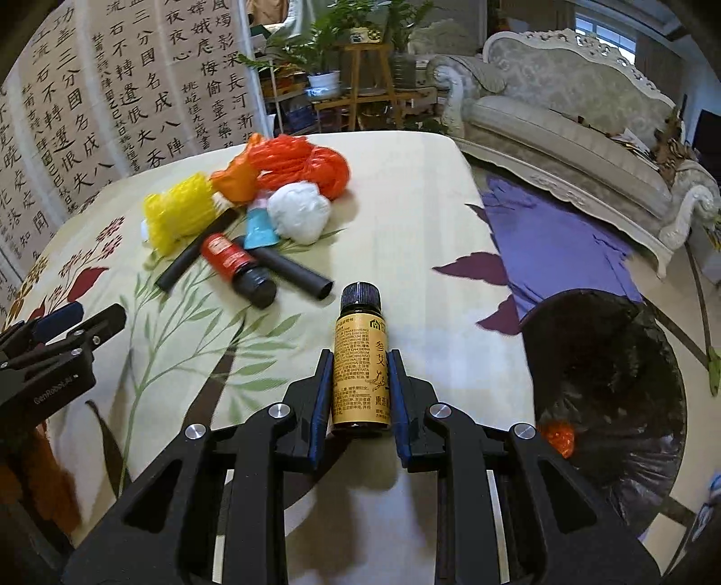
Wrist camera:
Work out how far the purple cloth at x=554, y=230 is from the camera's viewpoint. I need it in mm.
around 1092 mm
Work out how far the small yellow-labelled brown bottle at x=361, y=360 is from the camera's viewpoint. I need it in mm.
around 106 mm
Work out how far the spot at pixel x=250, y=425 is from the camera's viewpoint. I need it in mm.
around 69 mm
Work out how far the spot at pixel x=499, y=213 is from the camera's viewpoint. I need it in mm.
around 1190 mm
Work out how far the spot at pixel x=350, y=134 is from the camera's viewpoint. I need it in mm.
around 333 mm
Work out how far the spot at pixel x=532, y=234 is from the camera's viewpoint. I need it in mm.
around 1080 mm
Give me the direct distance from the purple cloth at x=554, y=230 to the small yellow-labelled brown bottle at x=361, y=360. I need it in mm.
around 1400 mm
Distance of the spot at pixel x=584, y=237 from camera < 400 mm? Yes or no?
no
